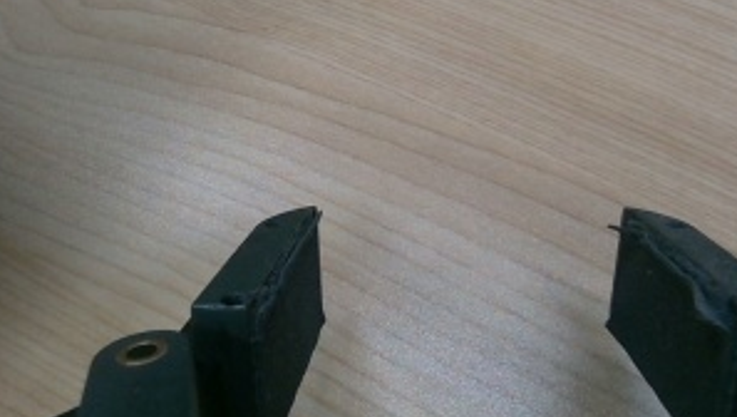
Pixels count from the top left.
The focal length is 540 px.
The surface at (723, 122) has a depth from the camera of one hundred thirty-four millimetres.
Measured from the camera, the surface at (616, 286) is eighty-nine millimetres away.
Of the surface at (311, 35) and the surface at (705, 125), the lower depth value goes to the surface at (705, 125).
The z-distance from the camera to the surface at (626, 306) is eighty-six millimetres.
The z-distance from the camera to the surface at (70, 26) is one hundred eighty-four millimetres.
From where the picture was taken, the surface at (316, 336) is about ninety-five millimetres away.
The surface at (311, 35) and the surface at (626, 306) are one hundred twenty-three millimetres apart.
